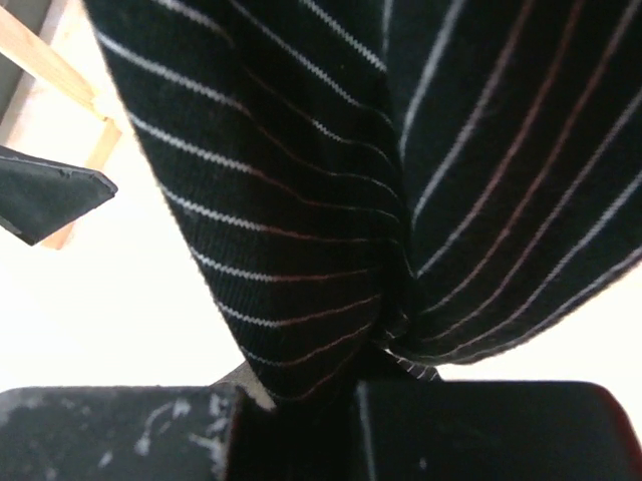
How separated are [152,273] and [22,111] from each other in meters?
0.235

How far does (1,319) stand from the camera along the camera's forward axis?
16.08 inches

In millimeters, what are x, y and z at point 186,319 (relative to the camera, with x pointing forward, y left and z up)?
(378, 116, -68)

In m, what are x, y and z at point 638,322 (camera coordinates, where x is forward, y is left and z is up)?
(0.317, -0.241, -0.062)

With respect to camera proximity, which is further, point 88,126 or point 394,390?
point 88,126

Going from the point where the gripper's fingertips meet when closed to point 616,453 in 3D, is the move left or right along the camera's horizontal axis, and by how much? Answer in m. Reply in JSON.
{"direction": "right", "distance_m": 0.020}

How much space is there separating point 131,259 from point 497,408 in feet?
1.347

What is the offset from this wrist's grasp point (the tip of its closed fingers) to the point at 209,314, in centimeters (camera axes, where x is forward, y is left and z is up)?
(22.7, 9.8, -4.2)

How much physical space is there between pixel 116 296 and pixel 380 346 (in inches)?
14.19

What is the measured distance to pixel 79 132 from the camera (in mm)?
438

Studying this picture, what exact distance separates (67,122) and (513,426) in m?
0.509

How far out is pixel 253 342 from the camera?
64 mm

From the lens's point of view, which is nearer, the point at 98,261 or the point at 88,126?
the point at 98,261

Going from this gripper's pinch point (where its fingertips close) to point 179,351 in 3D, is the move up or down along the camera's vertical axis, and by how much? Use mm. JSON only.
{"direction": "down", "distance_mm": 73}

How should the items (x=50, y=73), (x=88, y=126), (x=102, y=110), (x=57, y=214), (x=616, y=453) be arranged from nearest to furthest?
(x=616, y=453)
(x=57, y=214)
(x=50, y=73)
(x=102, y=110)
(x=88, y=126)

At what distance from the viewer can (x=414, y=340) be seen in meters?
0.089

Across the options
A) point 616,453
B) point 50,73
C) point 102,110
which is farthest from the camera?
point 102,110

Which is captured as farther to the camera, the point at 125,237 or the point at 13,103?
the point at 13,103

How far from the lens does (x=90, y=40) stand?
46.3 cm

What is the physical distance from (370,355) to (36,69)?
36.1cm

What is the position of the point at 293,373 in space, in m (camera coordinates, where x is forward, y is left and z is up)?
(0.069, 0.004, -0.021)

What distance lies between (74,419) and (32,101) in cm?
53.1

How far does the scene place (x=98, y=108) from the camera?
386 mm

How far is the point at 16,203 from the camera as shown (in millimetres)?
219

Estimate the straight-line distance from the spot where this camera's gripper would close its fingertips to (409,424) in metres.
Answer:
0.117

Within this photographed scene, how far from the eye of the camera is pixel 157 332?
380 millimetres

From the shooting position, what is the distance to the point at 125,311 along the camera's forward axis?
0.389m
